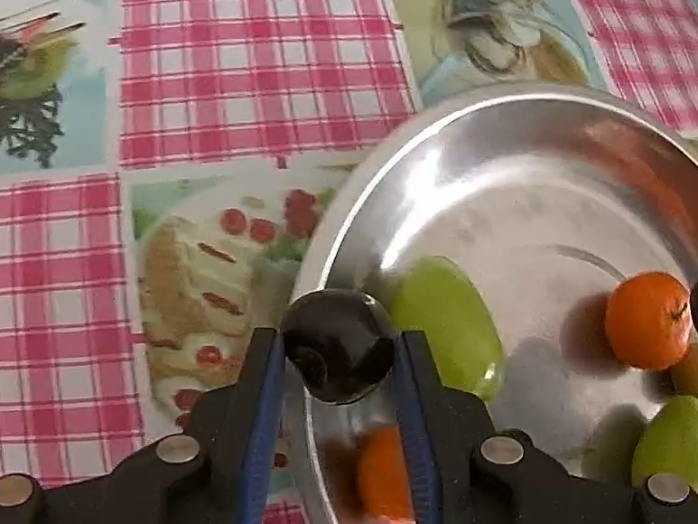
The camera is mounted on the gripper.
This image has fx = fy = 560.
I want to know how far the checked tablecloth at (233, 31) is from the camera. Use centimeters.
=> about 22.8 cm
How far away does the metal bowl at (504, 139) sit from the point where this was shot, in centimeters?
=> about 21.4 cm
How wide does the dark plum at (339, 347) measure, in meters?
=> about 0.024 m
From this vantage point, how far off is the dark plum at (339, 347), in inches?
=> about 4.6 in
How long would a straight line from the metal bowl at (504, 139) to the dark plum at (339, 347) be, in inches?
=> about 5.1 in
